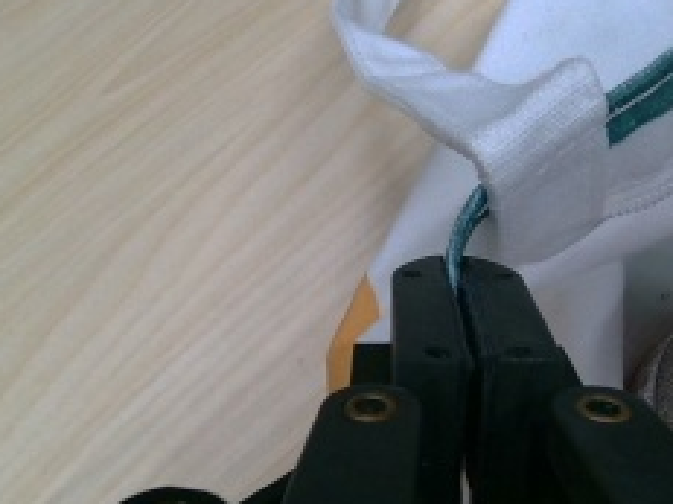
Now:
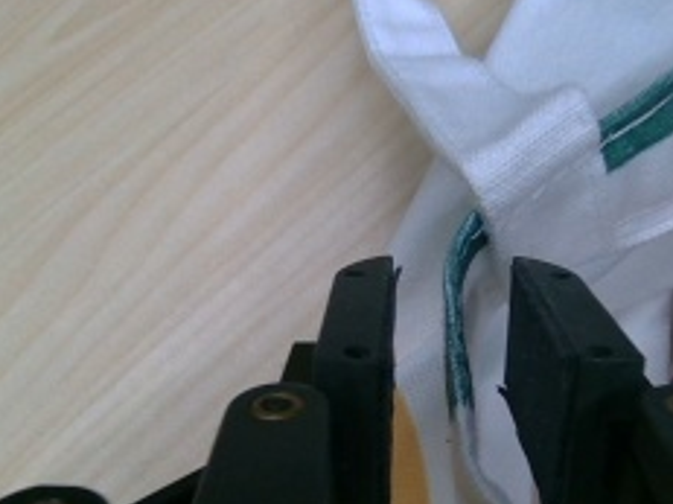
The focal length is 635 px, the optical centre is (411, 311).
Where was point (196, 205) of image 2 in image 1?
[225, 226]
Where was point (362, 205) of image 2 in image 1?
[368, 222]
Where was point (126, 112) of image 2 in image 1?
[166, 149]
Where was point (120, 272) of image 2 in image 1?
[160, 284]
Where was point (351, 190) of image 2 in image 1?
[358, 210]
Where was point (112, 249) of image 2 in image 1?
[153, 264]
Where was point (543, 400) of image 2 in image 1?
on the gripper
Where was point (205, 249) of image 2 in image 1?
[233, 262]
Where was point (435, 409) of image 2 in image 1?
hidden
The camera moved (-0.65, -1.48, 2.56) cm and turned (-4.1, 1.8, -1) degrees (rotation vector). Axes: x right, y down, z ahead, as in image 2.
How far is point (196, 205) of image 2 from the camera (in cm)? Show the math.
Same point in image 1: (225, 226)
Lens distortion: small
With the camera's turn undone = (225, 226) rotated by (4.1, -1.8, 1) degrees = (203, 175)
Parallax in y = 175 - 205 = -30 px
Pixels from centre = 175 - 311 = -136 px
Depth = (focal length * move down - pixels from centre * move ahead) / parallax = (635 * (-1.48) - (-136) * 2.56) / (-30) = (-939.8 - (-348.16)) / (-30) = -591.64 / (-30) = 19.7 cm
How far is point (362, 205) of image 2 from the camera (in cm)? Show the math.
Same point in image 1: (368, 222)
Lens distortion: small
With the camera's turn undone = (368, 222) rotated by (4.1, -1.8, 1) degrees = (349, 174)
Parallax in y = 174 - 205 = -31 px
Pixels from centre = 174 - 311 = -137 px
Depth = (focal length * move down - pixels from centre * move ahead) / parallax = (635 * (-1.48) - (-137) * 2.56) / (-31) = (-939.8 - (-350.72)) / (-31) = -589.08 / (-31) = 19.0 cm
